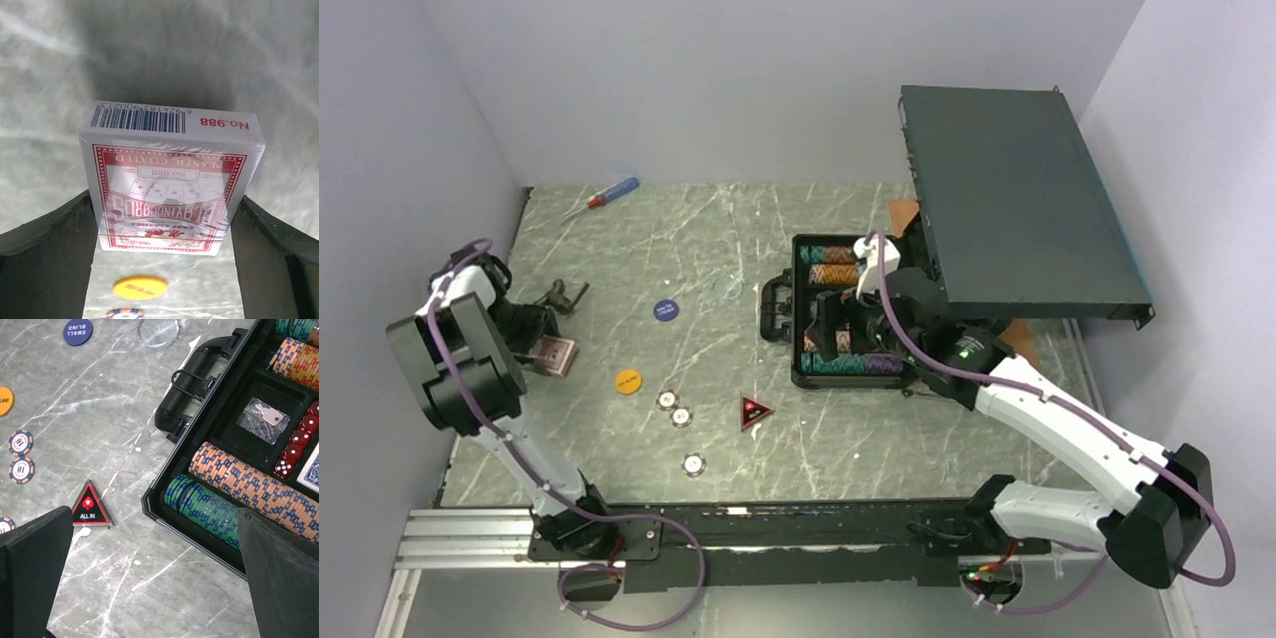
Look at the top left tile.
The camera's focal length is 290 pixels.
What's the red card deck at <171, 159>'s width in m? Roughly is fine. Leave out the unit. 0.06
